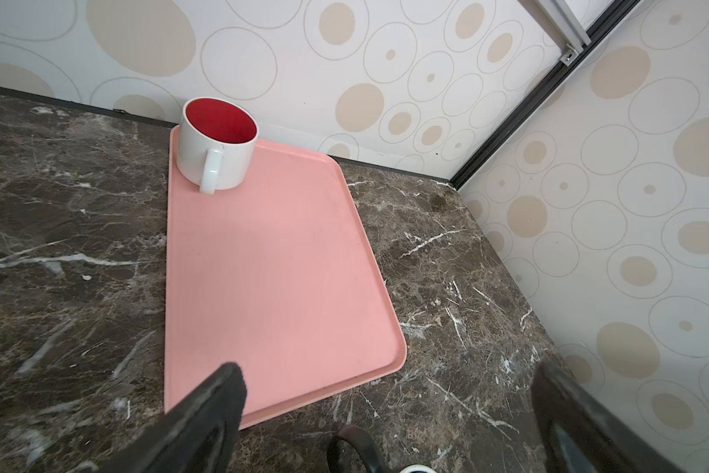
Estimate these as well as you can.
[request] In a top-bottom mirrored copy of this photo, which side shows the mug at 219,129, right or left?
1) left 2) right
[reply] 1) left
[request] When painting this scene from back to front, would the dark handle at 357,436 be painted before the mug?
1) no 2) yes
[reply] 1) no
[request] In a horizontally flipped copy of this photo, which side of the mug would the dark handle at 357,436 be on: left or right?
1) left 2) right
[reply] 1) left
[request] To keep the dark handle at 357,436 from colliding with the rounded loop handle at 213,154, which sideways direction in the image should it not be moved, right or left?
1) right 2) left
[reply] 2) left
[request] If y grows downward from the top of the photo, does the mug have a smaller y than the dark handle at 357,436?
1) yes 2) no
[reply] 1) yes
